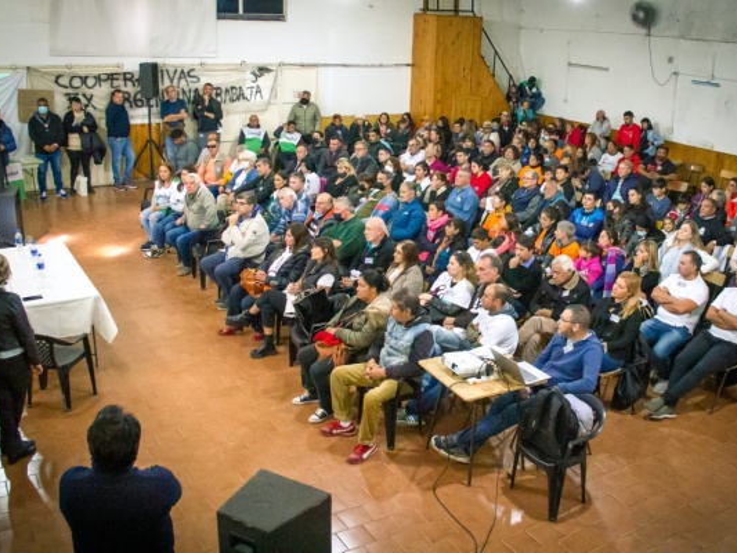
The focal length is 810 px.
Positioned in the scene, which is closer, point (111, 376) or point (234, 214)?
point (111, 376)

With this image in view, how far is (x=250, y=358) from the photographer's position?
23.0 ft

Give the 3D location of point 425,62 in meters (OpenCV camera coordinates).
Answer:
(1.06, -3.98, 15.16)

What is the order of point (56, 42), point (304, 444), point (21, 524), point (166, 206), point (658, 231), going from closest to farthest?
1. point (21, 524)
2. point (304, 444)
3. point (658, 231)
4. point (166, 206)
5. point (56, 42)

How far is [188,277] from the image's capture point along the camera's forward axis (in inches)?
351

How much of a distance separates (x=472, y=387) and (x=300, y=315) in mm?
2017

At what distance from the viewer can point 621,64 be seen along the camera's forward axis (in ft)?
43.0

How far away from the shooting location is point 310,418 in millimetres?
5918

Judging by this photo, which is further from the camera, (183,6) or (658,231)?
(183,6)

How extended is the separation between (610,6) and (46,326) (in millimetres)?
10599

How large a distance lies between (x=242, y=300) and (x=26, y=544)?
3.27 metres

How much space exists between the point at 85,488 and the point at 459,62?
1317cm

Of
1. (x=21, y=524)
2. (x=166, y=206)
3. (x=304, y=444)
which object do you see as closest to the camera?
(x=21, y=524)

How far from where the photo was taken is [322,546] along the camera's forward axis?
10.3 feet

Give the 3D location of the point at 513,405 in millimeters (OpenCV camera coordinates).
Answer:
(924, 822, 5175)

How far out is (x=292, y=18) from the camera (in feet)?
46.6

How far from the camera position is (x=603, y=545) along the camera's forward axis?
4601 mm

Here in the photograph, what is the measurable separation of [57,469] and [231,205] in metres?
4.49

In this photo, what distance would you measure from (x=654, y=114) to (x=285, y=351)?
816 cm

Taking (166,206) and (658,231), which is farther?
(166,206)

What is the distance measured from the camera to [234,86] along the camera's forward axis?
46.1 ft

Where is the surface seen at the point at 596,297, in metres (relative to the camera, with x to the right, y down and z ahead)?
(1.97, 0.18, 7.01)

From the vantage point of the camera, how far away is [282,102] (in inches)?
574
